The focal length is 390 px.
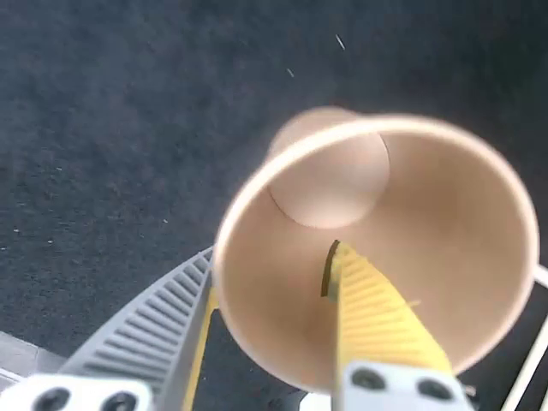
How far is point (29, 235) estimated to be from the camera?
7.40 inches

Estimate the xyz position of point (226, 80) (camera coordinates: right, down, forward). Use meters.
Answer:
(-0.015, -0.048, 0.157)

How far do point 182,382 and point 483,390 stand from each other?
7.87 inches

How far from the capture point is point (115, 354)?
8.4cm

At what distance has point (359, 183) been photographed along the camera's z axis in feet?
0.557

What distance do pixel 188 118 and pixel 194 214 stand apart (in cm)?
4.4

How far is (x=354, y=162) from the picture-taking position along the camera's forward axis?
0.166m

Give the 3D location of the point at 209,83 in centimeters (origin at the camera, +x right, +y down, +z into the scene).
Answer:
(-2.2, -4.7, 15.8)

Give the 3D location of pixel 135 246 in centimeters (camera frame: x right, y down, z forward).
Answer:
(-6.2, 2.2, 18.8)

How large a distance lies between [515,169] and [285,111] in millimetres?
102

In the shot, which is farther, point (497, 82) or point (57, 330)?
point (57, 330)

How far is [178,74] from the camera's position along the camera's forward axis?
0.157m

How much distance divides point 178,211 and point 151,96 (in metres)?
0.052

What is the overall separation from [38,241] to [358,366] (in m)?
0.168

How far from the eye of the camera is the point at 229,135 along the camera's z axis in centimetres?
16.6

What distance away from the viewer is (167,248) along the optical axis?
188 millimetres

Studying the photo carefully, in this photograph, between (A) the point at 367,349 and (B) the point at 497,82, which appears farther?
(B) the point at 497,82

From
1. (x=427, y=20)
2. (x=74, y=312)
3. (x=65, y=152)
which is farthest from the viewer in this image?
(x=74, y=312)

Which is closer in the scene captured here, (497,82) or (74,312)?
(497,82)

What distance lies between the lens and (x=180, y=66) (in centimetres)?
15.6

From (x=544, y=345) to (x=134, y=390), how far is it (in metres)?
0.217

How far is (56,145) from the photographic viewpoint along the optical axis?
0.170 metres

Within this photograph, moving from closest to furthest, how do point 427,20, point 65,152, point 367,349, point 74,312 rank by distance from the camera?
point 367,349, point 427,20, point 65,152, point 74,312
